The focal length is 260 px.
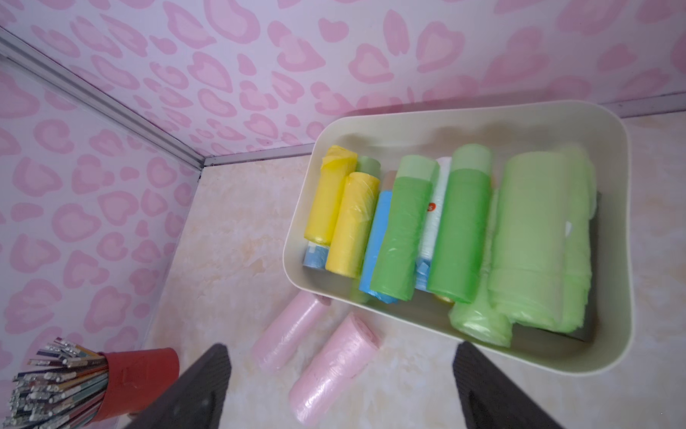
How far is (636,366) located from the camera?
256mm

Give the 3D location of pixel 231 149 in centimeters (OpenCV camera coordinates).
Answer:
(-28.1, -15.3, 63.6)

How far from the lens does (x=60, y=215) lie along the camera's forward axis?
0.483 metres

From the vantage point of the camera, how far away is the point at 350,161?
1.215 feet

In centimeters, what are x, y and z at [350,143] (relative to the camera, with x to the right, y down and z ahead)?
(1.2, -11.4, 43.7)

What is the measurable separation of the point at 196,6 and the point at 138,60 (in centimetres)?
18.9

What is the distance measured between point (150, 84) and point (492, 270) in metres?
0.612

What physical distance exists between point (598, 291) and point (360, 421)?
0.981ft

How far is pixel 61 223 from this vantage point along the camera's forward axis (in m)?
0.484

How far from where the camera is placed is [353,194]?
0.346 m

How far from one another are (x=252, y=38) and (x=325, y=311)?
36.8 cm

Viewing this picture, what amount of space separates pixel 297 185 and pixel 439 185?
0.996 feet

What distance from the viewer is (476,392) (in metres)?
0.081

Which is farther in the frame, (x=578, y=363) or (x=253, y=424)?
(x=253, y=424)

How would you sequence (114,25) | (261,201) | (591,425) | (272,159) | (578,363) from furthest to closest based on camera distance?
(272,159)
(261,201)
(114,25)
(591,425)
(578,363)

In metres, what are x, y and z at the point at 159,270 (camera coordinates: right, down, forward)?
(-0.467, 0.133, 0.643)

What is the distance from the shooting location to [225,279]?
511 mm

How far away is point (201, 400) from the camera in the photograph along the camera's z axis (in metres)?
0.078

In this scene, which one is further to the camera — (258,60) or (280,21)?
(258,60)

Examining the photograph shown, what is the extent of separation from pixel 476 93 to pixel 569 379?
33.3 centimetres

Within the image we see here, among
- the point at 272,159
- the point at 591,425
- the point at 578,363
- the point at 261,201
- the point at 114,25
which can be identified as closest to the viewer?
the point at 578,363

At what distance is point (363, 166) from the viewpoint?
39.4cm

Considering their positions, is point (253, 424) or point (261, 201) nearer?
point (253, 424)
